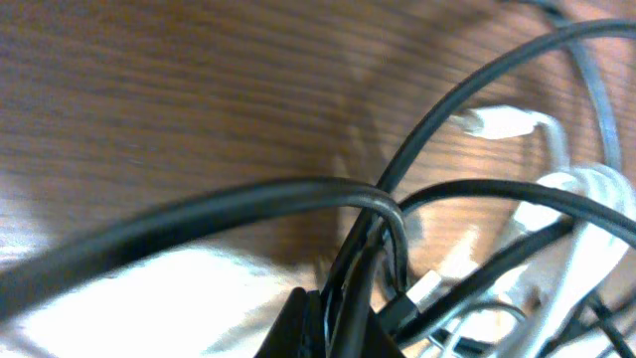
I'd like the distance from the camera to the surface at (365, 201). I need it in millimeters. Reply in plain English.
I'd estimate 86 mm.
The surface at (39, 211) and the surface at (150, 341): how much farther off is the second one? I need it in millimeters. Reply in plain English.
The surface at (150, 341) is farther by 26 mm.
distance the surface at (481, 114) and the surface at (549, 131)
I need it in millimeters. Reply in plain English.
Roughly 44 mm in a straight line.
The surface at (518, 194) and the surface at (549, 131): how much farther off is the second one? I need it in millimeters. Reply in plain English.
It's 33 mm deeper.
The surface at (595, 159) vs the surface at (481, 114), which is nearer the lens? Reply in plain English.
I'd say the surface at (481, 114).
